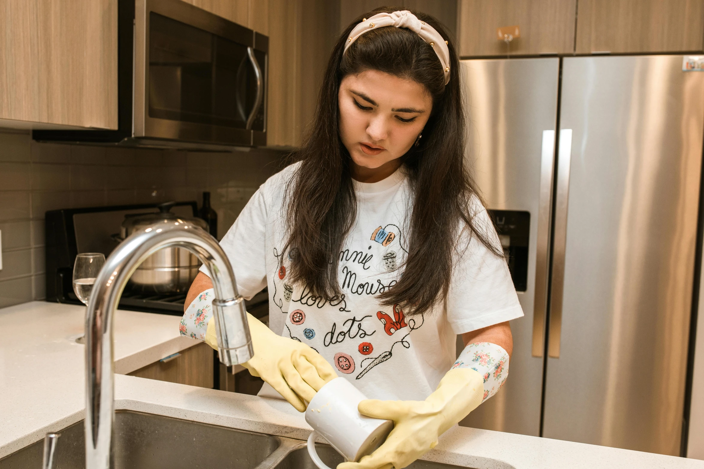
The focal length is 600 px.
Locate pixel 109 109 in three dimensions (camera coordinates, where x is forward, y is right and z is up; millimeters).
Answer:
(1516, -618, 317)

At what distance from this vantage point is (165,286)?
1.76m

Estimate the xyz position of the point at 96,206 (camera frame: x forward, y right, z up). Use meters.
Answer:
(1.89, -0.81, 0.09)

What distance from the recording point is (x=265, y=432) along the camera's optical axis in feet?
2.82

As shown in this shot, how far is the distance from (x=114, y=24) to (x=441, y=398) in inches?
50.5

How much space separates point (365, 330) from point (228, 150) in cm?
118

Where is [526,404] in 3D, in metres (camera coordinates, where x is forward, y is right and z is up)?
(1.90, 0.56, -0.54)

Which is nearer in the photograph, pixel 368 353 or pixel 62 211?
pixel 368 353

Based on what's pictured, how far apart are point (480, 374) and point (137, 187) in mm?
1564

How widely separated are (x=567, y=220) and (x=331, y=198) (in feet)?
3.47

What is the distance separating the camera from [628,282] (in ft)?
5.98

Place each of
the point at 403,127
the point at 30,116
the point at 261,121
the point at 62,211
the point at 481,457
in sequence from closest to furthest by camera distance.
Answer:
the point at 481,457
the point at 403,127
the point at 30,116
the point at 62,211
the point at 261,121

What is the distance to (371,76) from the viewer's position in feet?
3.08

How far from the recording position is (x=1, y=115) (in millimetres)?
1225

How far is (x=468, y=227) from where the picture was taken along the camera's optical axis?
1014 mm

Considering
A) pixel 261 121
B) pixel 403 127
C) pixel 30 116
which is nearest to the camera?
pixel 403 127

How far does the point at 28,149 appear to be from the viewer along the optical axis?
1633mm

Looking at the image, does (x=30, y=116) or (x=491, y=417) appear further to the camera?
(x=491, y=417)

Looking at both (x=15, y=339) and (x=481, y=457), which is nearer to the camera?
(x=481, y=457)

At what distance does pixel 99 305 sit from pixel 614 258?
1703mm

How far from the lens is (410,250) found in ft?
3.34

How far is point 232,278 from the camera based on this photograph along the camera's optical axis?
1.66 feet

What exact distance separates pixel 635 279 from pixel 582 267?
0.16m
